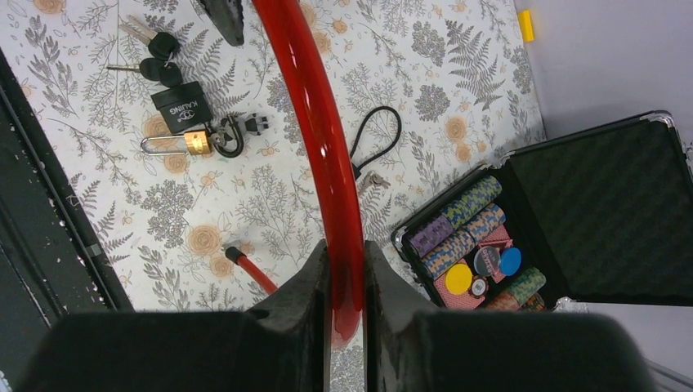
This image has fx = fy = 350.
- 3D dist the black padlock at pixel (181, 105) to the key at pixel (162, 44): 8cm.
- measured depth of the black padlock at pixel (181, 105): 42cm.
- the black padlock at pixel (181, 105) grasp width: 5cm.
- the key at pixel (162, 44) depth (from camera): 42cm.
